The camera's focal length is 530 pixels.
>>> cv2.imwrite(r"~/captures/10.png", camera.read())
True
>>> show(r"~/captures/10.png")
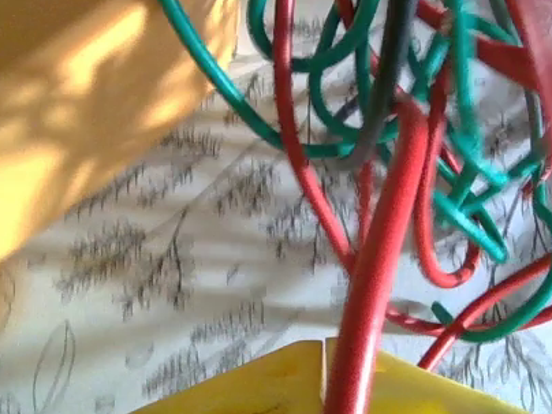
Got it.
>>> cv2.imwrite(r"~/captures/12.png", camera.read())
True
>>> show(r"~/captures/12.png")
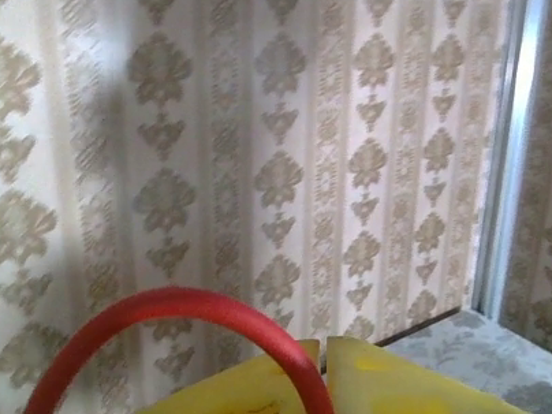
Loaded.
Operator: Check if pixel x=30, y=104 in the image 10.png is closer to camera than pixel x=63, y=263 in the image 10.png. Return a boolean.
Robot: True
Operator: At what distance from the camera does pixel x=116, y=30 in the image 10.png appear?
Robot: Approximately 0.086m.
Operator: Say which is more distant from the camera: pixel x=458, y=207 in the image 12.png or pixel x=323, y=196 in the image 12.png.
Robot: Pixel x=458, y=207 in the image 12.png.
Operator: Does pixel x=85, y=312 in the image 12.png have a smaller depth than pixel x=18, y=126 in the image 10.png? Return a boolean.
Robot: False
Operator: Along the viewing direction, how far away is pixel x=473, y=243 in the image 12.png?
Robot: Approximately 0.902m.
